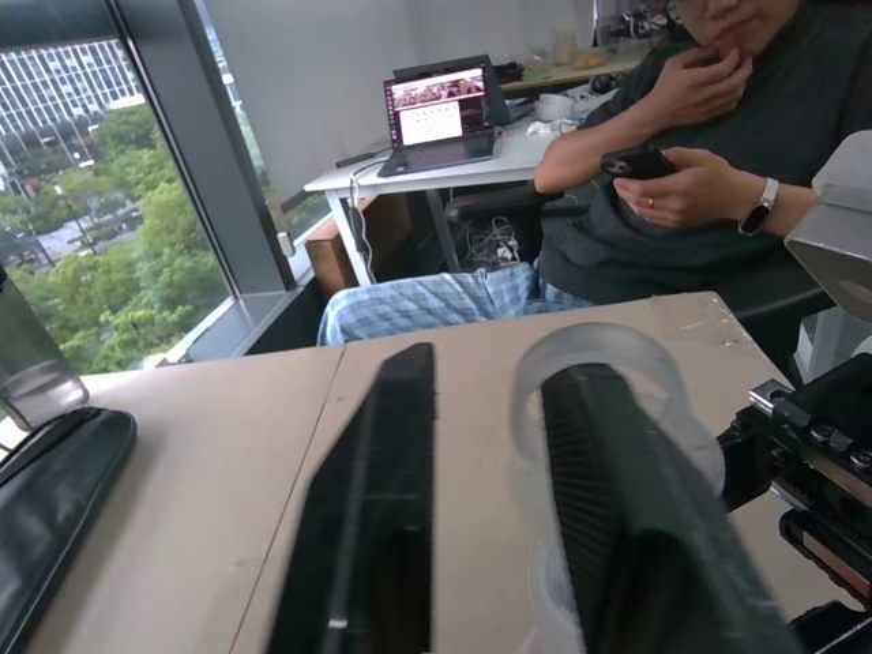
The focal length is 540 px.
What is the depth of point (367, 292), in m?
1.07
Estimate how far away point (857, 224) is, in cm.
12.7
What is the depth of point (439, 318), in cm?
102.0
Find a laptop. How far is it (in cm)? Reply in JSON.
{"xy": [440, 123], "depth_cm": 156.7}
